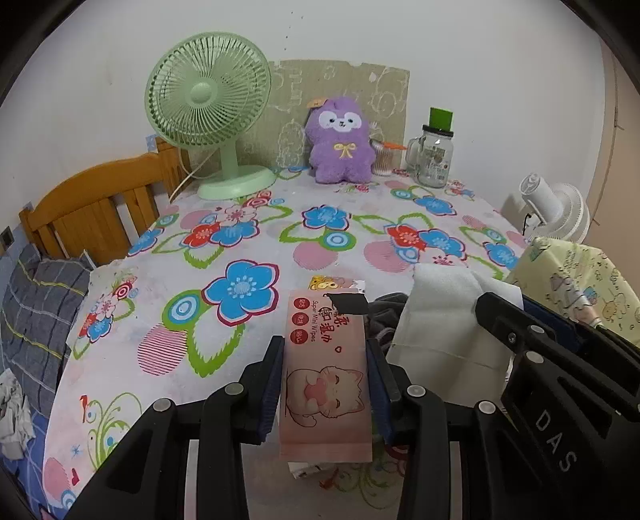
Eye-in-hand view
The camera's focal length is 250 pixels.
- Out of the spot at (365, 282) and the spot at (394, 203), which is closer in? Use a full sentence.
- In this photo, of the spot at (365, 282) and the spot at (394, 203), the one closer to the camera is the spot at (365, 282).
- Out of the spot at (485, 212) and the spot at (487, 347), which is closer in? Use a full sentence.
- In this photo, of the spot at (485, 212) and the spot at (487, 347), the one closer to the camera is the spot at (487, 347).
- Out of the spot at (189, 291) and the spot at (386, 124), which is closer in? Use a full sentence.
- In this photo, of the spot at (189, 291) and the spot at (386, 124), the one closer to the camera is the spot at (189, 291).
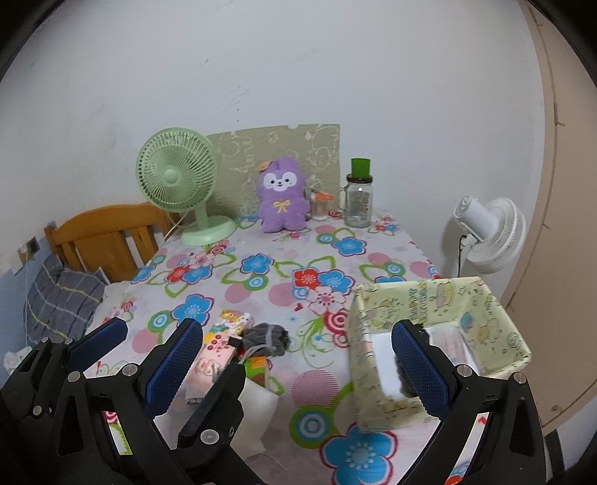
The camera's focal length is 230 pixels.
- Out of the spot at (277, 79) and the spot at (311, 364), which is closer in? Use a full sentence.
- In this photo, of the spot at (277, 79) and the spot at (311, 364), the one closer to the camera is the spot at (311, 364).
- Out of the spot at (421, 85) and the spot at (437, 389), which is closer in? Use a full sentence.
- In this photo, of the spot at (421, 85) and the spot at (437, 389), the one closer to the camera is the spot at (437, 389).
- Out of the spot at (208, 425) and the spot at (144, 338), which is closer in? Use a full sentence.
- In this photo, of the spot at (208, 425) and the spot at (144, 338), the one closer to the camera is the spot at (208, 425).
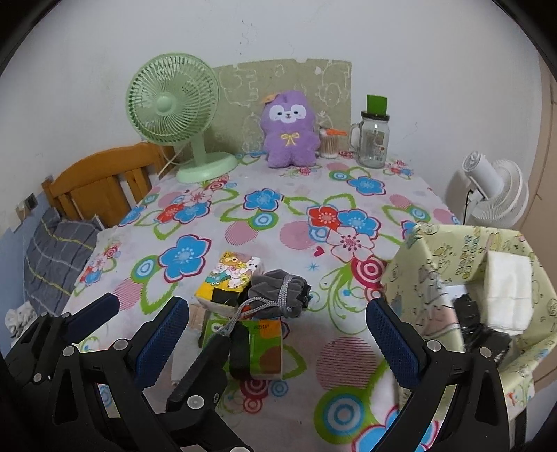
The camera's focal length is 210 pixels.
- Out of the spot at (299, 377) and the spot at (178, 76), which is closer in? Use a full sentence.
- In this photo, of the spot at (299, 377) and the spot at (178, 76), the one closer to the camera is the spot at (299, 377).
- Out of the spot at (186, 402) and the spot at (279, 129), which is closer in? Use a full sentence.
- In this photo, of the spot at (186, 402) and the spot at (279, 129), the one closer to the camera is the spot at (186, 402).
- Out of the spot at (253, 325) and the spot at (280, 60), which is closer in? Use a full sentence.
- In this photo, of the spot at (253, 325) and the spot at (280, 60), the one closer to the camera is the spot at (253, 325).
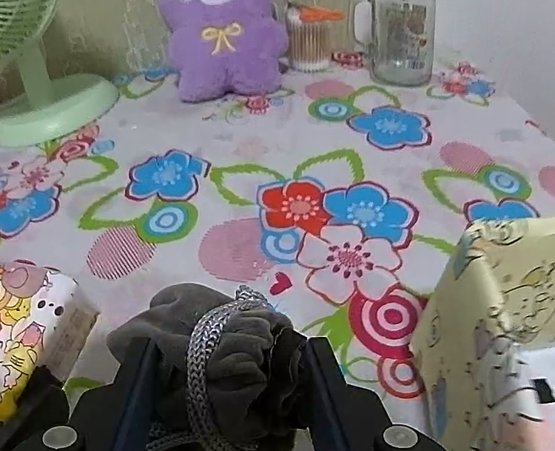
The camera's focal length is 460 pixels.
- Out of the spot at (461, 49) and the spot at (206, 161), which is closer in? Use a full sentence.
- In this photo, of the spot at (461, 49) and the spot at (206, 161), the one closer to the camera is the spot at (206, 161).
- Out of the spot at (304, 423) and the spot at (331, 418), which is closer in? Use a full sentence.
- In this photo, of the spot at (304, 423) and the spot at (331, 418), the one closer to the camera is the spot at (331, 418).
- Out of the spot at (355, 307) and the spot at (188, 207), which is closer in? Use a full sentence.
- In this photo, of the spot at (355, 307) and the spot at (188, 207), the one closer to the camera is the spot at (355, 307).
